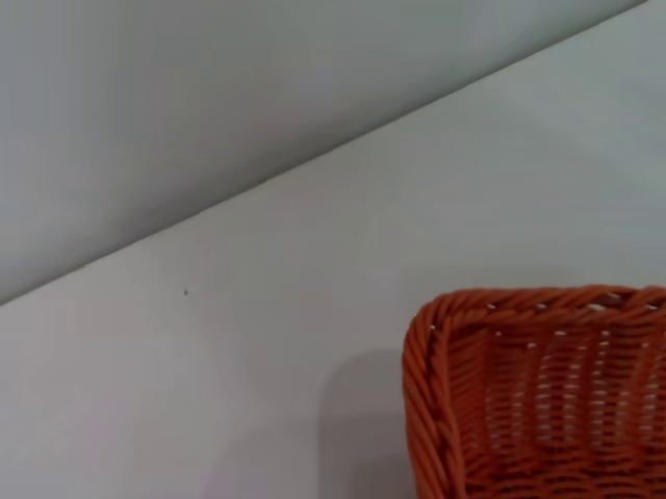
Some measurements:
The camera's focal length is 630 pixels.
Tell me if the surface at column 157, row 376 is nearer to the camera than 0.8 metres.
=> Yes
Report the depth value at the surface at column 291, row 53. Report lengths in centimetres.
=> The depth is 40.3 centimetres.
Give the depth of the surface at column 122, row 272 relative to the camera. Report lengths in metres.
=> Close to 0.391 metres.
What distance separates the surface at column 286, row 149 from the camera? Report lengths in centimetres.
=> 47.2 centimetres.
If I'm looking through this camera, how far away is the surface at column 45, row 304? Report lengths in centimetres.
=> I'd estimate 37.6 centimetres.
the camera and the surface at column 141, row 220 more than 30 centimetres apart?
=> Yes
